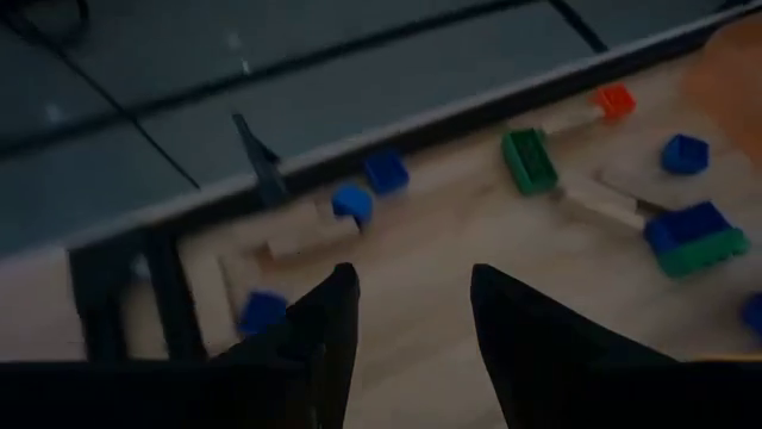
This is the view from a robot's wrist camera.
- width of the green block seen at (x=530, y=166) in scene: 1.4 inches
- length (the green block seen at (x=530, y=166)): 2.5 inches
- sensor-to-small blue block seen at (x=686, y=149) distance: 15.2 inches
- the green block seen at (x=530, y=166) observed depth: 14.6 inches
